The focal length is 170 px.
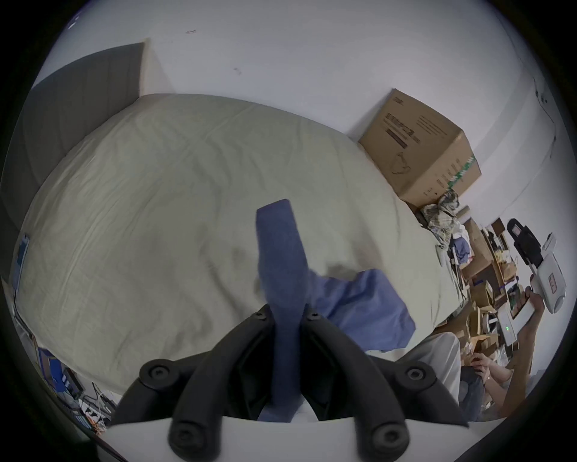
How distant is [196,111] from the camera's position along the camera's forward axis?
1.764ft

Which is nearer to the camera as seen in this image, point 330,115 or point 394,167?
point 394,167

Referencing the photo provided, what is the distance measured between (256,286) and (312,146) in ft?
2.021

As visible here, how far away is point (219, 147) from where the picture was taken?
434 millimetres

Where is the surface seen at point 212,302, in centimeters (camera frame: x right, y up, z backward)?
(-11.6, -10.7, -22.8)

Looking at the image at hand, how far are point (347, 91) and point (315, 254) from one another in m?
1.049

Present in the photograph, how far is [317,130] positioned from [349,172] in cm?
37.7

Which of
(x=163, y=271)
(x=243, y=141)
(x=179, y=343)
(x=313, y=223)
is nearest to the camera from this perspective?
(x=179, y=343)

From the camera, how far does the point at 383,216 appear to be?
0.554 metres

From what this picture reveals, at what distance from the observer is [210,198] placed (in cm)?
32.7

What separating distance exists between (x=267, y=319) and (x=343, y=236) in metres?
0.357

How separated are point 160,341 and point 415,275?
2.201 ft

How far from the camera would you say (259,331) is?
7.6cm

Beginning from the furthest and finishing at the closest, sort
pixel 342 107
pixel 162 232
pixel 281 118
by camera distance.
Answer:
pixel 342 107
pixel 281 118
pixel 162 232

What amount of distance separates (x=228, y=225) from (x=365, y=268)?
326 millimetres

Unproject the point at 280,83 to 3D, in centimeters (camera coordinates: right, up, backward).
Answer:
(-4.6, 84.4, -72.7)

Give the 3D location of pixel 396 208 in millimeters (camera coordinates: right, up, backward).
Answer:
(475, 100, -651)

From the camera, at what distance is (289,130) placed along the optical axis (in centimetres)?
67.8

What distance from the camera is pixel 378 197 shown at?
24.70 inches

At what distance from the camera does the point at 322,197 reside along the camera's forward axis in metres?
0.468

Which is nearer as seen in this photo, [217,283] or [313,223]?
[217,283]

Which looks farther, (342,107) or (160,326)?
(342,107)

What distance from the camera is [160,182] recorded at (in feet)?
0.978
